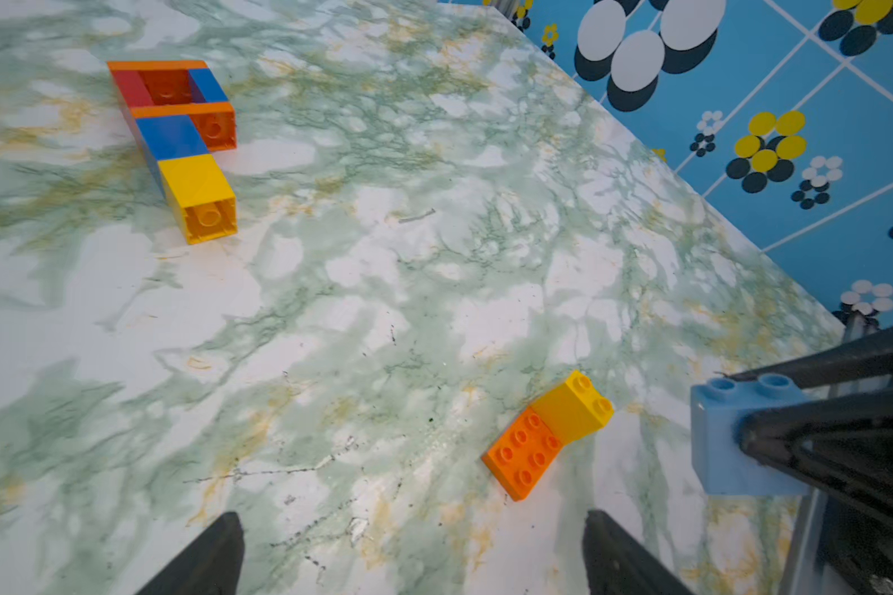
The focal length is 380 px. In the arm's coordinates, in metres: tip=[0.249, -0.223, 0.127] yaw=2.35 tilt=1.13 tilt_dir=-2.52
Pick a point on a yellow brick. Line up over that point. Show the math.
Yellow brick: pixel (574, 410)
Spot straight below the gripper: (330, 570)
Offset right in the image ≈ 0.132 m
Offset up in the image ≈ 0.079 m
Image right, in the arm's axes = (cos(yaw), sin(yaw)) = (cos(2.35), sin(2.35)) = (-0.703, 0.711)
Image up, in the arm's axes = (-sin(yaw), cos(yaw)) = (-0.711, -0.703)
Move = offset right × image right + offset up × image up = 0.132 × (-0.703, 0.711) + 0.079 × (-0.711, -0.703) = (-0.149, 0.038) m
Target = tip + move = (0.249, -0.223) + (-0.149, 0.038) = (0.100, -0.185) m
Length of the move = √((-0.149)² + 0.038²) = 0.154 m
Lined up already (within 0.02 m)? 0.154 ≥ 0.02, so no
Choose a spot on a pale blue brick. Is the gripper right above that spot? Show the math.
Pale blue brick: pixel (731, 439)
Spot straight below the gripper: (330, 570)
Offset right in the image ≈ 0.128 m
Offset up in the image ≈ 0.035 m
Image right, in the arm's axes = (cos(yaw), sin(yaw)) = (cos(2.35), sin(2.35)) = (-0.703, 0.711)
Image up, in the arm's axes = (-sin(yaw), cos(yaw)) = (-0.711, -0.703)
Move = offset right × image right + offset up × image up = 0.128 × (-0.703, 0.711) + 0.035 × (-0.711, -0.703) = (-0.115, 0.066) m
Target = tip + move = (0.249, -0.223) + (-0.115, 0.066) = (0.134, -0.157) m
Length of the move = √((-0.115)² + 0.066²) = 0.133 m
Lined up (within 0.02 m)? 0.133 ≥ 0.02, so no
